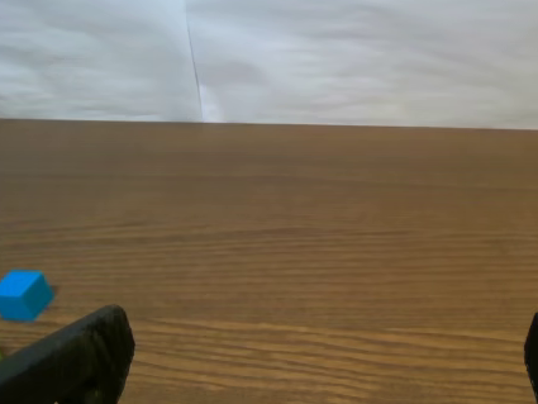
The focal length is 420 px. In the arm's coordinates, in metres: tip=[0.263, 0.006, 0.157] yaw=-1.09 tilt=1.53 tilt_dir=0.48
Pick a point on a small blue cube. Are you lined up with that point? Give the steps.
Small blue cube: at (19, 295)
Where the gripper would land if it went straight down: below the image
Gap right in the image ~ -0.232 m
Gap up in the image ~ 0.152 m
Image right, in the arm's axes = (cos(yaw), sin(yaw)) = (cos(-1.09), sin(-1.09)) = (0.462, -0.887)
Image up, in the arm's axes = (-sin(yaw), cos(yaw)) = (0.887, 0.462)
Move = gap right * image right + gap up * image up = -0.232 * (0.462, -0.887) + 0.152 * (0.887, 0.462) = (0.028, 0.276) m
Target = tip + move = (0.263, 0.006) + (0.028, 0.276) = (0.291, 0.282) m
Length of the move = sqrt(0.028**2 + 0.276**2) = 0.277 m
Lined up (within 0.02 m)? 0.277 >= 0.02, so no
